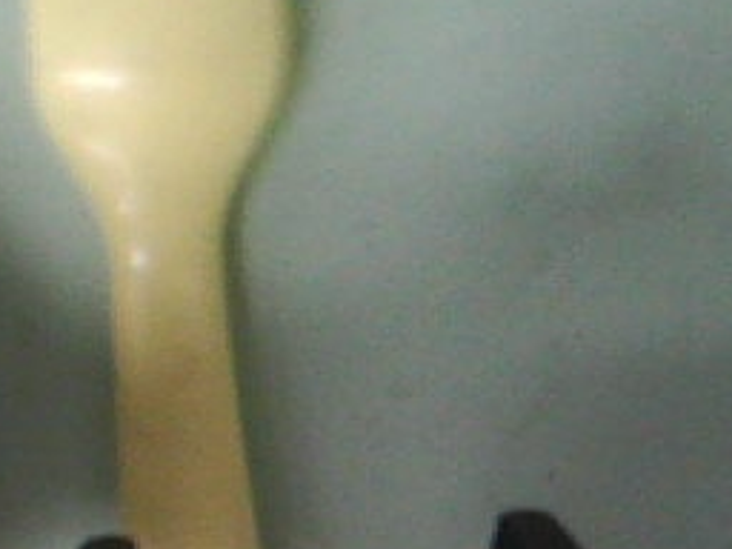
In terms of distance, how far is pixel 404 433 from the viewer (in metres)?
0.16

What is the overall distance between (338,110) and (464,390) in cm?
3.4

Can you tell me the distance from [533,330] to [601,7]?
1.41 inches

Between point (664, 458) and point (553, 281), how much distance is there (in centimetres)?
2.4

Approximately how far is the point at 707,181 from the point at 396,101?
0.04 meters

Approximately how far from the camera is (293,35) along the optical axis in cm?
14.9

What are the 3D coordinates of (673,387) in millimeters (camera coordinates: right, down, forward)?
(34, 12, 157)

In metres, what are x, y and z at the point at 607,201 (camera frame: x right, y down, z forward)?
(0.026, -0.008, 0.155)

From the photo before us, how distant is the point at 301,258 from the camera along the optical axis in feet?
0.50

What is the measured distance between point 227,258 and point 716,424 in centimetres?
5.7

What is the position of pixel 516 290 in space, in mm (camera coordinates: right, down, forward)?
(16, 2, 155)

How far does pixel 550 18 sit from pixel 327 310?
0.130 ft

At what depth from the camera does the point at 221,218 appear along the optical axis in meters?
0.15

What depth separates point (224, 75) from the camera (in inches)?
5.68

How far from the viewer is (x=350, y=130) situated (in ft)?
0.50

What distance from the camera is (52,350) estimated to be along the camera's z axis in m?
0.15

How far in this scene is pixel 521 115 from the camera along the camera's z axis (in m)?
0.15

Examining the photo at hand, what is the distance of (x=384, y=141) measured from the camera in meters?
0.15
